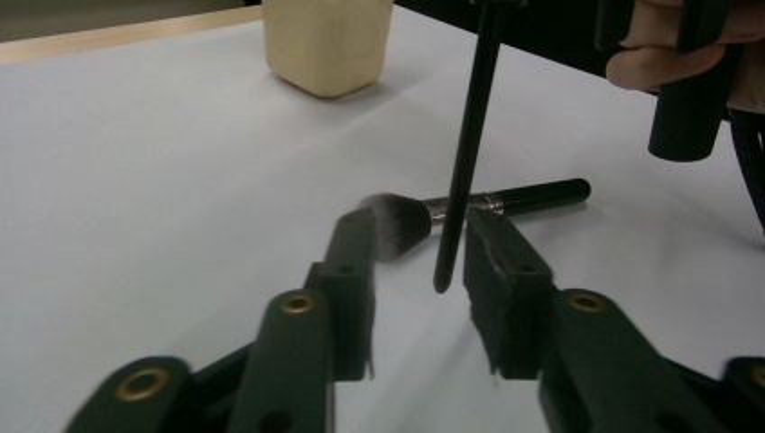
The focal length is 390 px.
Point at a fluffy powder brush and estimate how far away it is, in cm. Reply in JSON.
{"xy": [488, 199], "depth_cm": 22.5}
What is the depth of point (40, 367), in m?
0.141
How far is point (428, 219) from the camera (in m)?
0.203
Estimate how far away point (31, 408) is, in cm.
13.2
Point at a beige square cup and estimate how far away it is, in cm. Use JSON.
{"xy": [327, 42], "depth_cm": 28.2}
